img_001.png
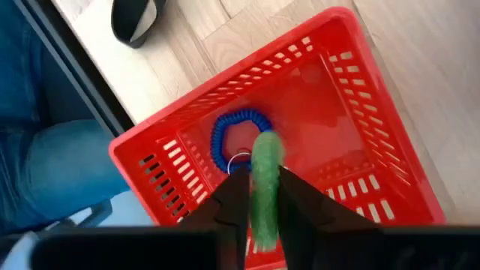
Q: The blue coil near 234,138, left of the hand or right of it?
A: left
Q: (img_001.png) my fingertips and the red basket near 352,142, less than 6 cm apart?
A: no
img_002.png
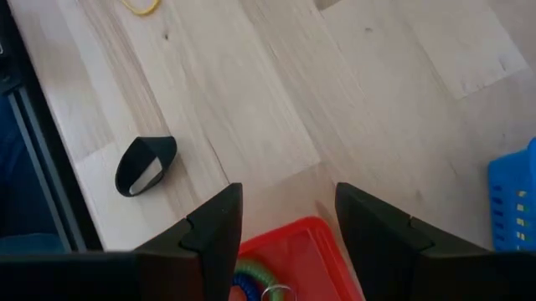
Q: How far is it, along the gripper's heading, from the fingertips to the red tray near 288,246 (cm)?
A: 5.7 cm
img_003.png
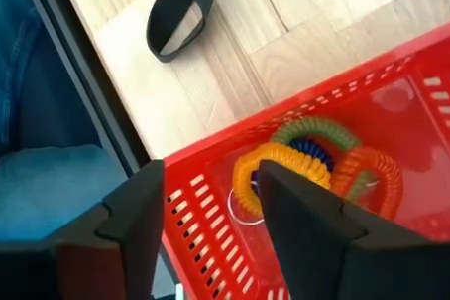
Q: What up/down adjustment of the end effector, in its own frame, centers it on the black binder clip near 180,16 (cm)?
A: 4.5 cm up
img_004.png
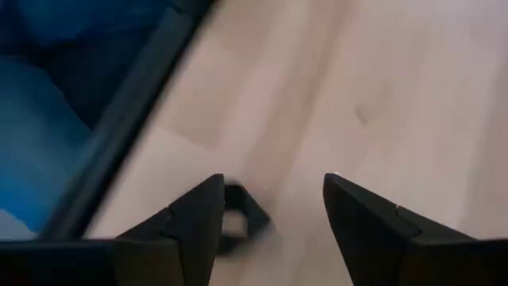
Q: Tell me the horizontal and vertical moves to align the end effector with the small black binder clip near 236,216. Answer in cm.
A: 2.0 cm left, then 3.2 cm down
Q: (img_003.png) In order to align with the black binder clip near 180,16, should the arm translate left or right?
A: left
